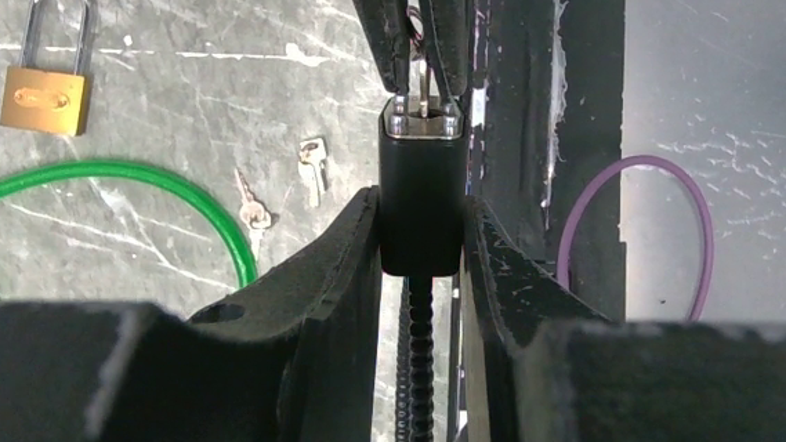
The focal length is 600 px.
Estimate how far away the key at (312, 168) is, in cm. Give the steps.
Physical size: about 5.2 cm
Edge pixels: (312, 138), (312, 206)
Apparent size = 206 - 138 = 68 px
Depth = focal length * physical size / apparent size = 600 * 5.2 / 68 = 45.9 cm
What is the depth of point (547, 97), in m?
0.464
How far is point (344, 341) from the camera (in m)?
0.068
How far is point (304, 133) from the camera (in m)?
0.459
